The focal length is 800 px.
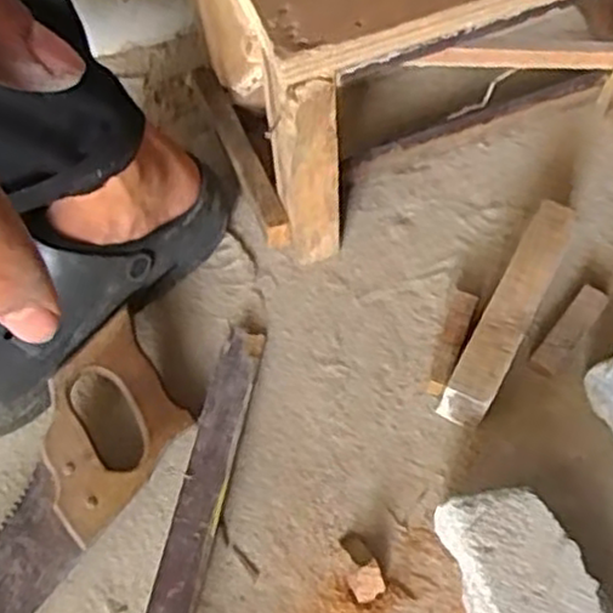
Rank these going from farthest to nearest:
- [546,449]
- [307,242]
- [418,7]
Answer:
[307,242]
[546,449]
[418,7]

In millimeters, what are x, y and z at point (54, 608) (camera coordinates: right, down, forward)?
(-168, 202, 516)

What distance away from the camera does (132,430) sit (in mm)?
573

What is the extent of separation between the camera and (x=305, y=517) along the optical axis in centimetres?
53.9

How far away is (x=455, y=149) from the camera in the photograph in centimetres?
67.3

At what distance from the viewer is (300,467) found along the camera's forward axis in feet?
1.83

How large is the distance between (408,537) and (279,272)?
0.22m

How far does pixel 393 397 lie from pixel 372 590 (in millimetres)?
138

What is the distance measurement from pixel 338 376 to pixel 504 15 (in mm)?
263

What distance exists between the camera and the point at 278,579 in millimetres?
522

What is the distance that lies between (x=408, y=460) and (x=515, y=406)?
8.6 cm

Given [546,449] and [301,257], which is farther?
[301,257]

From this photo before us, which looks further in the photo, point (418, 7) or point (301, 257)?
point (301, 257)

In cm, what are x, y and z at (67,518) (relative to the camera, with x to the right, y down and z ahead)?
(-15.9, 14.2, 51.8)

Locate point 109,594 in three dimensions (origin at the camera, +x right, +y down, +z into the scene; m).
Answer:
(-0.132, 0.193, 0.520)

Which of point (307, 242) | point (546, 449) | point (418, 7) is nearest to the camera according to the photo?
point (418, 7)

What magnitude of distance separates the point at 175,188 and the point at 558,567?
0.36 meters

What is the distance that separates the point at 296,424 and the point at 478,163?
26.9 cm

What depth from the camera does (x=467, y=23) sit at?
18.27 inches

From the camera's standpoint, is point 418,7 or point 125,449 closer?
point 418,7

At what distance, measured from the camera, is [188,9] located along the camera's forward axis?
27.36 inches

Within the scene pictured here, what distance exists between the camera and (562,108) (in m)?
0.68

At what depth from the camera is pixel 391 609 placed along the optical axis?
506mm
